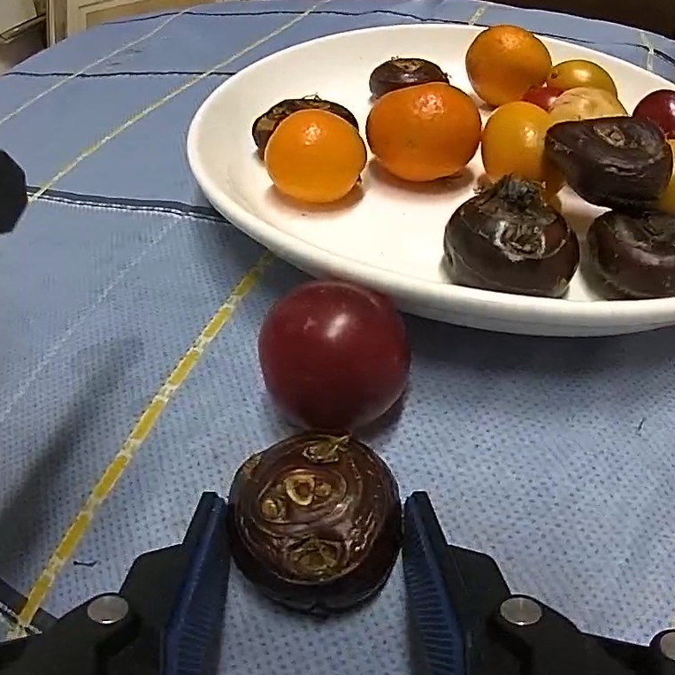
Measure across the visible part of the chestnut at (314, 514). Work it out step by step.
Real size ≈ 4.1 cm
Endpoints: (314, 432), (314, 613)
Apparent size = 613 - 432 = 181 px
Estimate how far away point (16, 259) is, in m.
0.222
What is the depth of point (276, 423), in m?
0.151
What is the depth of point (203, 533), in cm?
10.2
